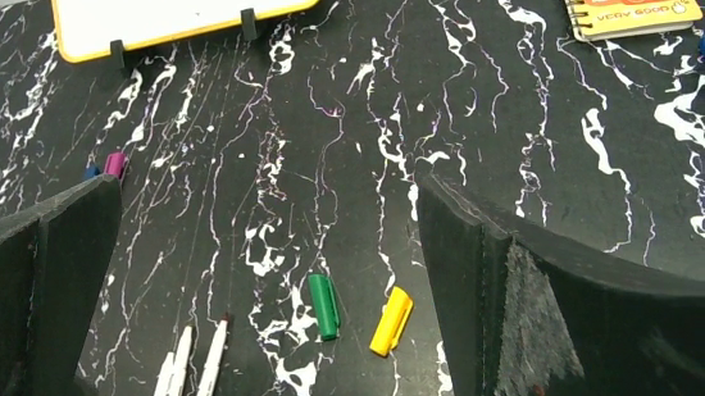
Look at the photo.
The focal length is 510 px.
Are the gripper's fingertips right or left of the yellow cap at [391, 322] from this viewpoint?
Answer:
left
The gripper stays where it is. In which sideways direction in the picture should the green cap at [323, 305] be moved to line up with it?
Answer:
left
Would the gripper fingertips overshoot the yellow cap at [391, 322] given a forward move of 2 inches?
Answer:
yes
